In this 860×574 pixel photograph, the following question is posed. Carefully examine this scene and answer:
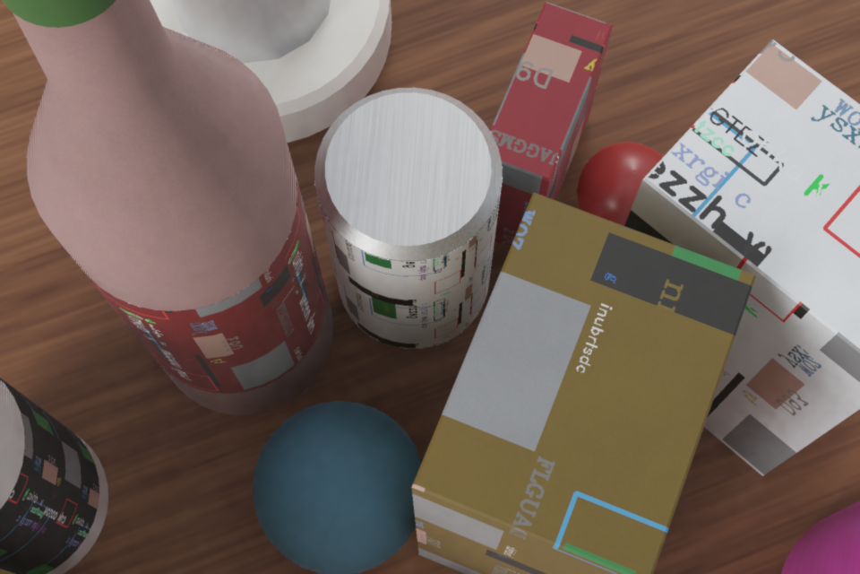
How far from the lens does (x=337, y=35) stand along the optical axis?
21.80 inches

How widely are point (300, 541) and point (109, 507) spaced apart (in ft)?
0.34

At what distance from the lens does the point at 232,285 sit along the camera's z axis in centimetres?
38.8

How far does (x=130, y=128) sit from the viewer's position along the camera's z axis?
32.0 cm

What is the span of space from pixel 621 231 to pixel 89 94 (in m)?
0.16

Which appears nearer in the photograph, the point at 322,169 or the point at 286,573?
the point at 322,169

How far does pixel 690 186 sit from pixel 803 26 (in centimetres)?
24.0

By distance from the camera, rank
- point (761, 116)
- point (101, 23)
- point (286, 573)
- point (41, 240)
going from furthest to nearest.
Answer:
point (41, 240) > point (286, 573) > point (761, 116) > point (101, 23)

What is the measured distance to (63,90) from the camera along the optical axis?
0.31m

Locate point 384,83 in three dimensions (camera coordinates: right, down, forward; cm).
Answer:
(-2.1, -9.4, 58.5)

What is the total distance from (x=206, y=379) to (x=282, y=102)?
0.13 metres

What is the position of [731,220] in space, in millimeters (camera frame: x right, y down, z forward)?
(93, -21, 389)

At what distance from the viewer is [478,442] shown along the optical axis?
359mm

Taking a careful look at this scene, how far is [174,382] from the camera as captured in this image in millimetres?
531

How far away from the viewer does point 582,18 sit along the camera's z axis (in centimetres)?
49.9

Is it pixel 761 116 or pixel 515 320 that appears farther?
pixel 761 116

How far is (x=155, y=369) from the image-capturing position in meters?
0.54

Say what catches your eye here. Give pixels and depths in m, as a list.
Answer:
- ball (337, 488): 0.460 m
